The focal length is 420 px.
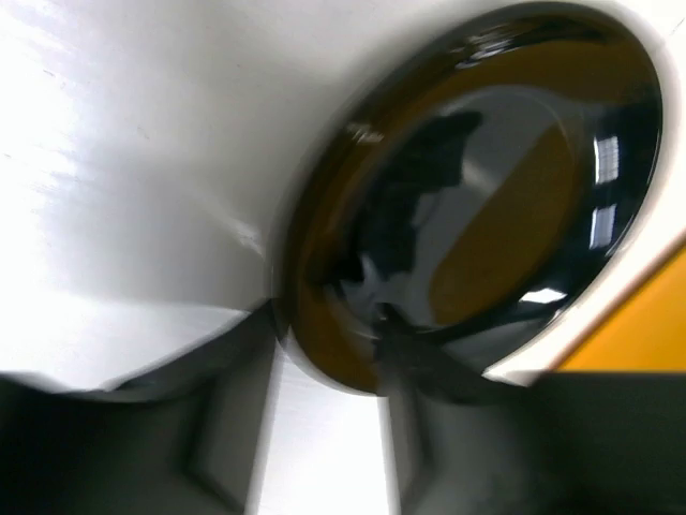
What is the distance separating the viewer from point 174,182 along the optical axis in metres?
0.110

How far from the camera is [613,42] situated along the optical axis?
0.125m

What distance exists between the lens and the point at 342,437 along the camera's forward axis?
219 millimetres

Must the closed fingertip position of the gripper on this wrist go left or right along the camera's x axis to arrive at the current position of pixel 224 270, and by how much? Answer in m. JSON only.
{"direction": "left", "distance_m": 0.031}

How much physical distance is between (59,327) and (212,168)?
0.220 ft

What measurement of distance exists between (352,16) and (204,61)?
37 mm

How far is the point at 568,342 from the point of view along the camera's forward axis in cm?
24.7

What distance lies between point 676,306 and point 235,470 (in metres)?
0.267

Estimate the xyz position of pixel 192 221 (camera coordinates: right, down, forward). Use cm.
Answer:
(-4.2, -1.1, 11.8)

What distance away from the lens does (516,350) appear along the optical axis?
0.197m

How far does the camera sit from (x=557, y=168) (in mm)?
146

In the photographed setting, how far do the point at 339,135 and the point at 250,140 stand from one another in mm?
24

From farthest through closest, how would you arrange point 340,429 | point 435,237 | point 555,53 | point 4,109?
point 340,429
point 435,237
point 555,53
point 4,109

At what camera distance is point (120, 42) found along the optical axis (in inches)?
3.48

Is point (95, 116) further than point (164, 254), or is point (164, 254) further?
point (164, 254)

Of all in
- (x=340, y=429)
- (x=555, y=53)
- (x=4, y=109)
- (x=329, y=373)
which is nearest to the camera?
(x=4, y=109)

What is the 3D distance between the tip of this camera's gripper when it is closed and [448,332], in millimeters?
56

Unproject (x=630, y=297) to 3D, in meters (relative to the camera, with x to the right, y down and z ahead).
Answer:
(0.165, 0.021, 0.239)

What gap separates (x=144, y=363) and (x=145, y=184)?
0.067 meters

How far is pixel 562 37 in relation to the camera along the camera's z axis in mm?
116

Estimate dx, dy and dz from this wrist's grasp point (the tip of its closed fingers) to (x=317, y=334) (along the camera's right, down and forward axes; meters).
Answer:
(-0.003, 0.009, 0.000)

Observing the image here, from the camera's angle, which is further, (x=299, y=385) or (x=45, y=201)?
(x=299, y=385)

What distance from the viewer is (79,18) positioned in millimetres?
84

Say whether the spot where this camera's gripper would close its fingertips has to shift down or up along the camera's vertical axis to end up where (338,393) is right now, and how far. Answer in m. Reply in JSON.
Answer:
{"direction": "down", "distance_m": 0.044}

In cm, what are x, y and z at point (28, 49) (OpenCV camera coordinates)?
(-6.3, -4.3, 8.4)

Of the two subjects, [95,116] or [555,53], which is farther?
[555,53]

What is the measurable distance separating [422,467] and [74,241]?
10.2cm
